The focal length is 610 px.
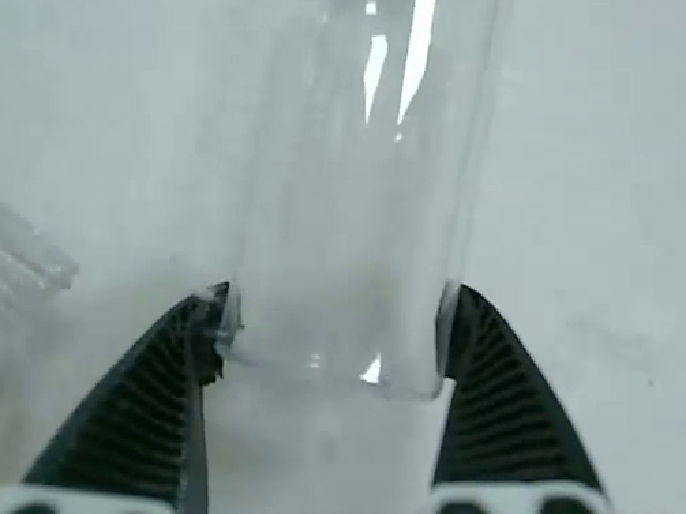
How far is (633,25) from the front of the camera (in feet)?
0.58

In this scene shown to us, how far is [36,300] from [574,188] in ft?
0.45

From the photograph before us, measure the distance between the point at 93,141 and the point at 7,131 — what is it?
20 mm

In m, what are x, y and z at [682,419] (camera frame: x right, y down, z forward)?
(0.086, 0.041, 0.157)

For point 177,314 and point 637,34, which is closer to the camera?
point 177,314

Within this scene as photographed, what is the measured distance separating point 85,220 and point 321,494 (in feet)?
0.28

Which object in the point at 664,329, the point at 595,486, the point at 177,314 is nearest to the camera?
the point at 595,486

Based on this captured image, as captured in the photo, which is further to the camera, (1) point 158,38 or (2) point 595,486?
(1) point 158,38

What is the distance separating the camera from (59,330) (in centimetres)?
14.4

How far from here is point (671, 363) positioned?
0.16m

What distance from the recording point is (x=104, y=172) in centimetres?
15.1

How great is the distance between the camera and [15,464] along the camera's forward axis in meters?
0.14

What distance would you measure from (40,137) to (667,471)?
175mm

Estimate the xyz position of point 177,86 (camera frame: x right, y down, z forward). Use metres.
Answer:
(-0.042, -0.044, 0.157)

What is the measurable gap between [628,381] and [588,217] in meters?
0.04

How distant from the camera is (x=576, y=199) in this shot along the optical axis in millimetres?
163

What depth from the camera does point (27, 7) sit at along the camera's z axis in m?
0.15

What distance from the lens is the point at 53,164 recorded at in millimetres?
150

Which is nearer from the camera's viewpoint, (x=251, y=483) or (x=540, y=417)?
(x=540, y=417)

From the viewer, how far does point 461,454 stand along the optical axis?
9.1 centimetres

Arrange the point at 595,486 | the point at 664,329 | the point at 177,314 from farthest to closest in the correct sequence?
the point at 664,329 > the point at 177,314 > the point at 595,486

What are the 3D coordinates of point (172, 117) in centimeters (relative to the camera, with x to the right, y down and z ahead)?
(-4.3, -3.5, 15.6)
